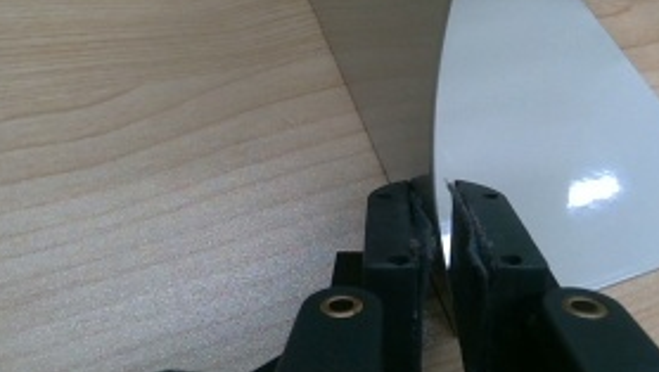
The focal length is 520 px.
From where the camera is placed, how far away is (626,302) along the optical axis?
0.109 m

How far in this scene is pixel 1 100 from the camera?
136mm

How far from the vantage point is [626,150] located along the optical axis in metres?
0.132

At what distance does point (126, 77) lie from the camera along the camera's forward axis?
14.1 cm

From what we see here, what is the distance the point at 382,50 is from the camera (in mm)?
96

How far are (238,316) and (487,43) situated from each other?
10.6 centimetres

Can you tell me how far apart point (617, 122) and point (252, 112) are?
10.0 centimetres

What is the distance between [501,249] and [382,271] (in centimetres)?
1.8

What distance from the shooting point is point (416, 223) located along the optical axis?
0.091m

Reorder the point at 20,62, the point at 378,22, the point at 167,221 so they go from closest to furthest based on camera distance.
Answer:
the point at 378,22, the point at 167,221, the point at 20,62

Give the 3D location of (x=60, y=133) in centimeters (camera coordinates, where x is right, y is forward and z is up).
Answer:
(-6.4, 13.0, 1.2)

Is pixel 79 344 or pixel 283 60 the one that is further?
pixel 283 60

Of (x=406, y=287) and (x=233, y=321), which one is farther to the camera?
(x=233, y=321)

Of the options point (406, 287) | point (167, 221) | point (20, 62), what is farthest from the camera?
point (20, 62)

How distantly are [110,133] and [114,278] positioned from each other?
0.039 metres

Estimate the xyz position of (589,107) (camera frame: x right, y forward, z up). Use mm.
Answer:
(74, 140, 22)

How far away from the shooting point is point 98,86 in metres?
0.139

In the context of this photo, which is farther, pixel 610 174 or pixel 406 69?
pixel 610 174

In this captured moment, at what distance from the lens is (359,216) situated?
0.393 ft

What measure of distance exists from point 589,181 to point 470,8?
6.9cm

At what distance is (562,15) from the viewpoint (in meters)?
0.161

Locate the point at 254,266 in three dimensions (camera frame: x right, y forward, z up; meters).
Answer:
(-0.016, 0.113, -0.017)
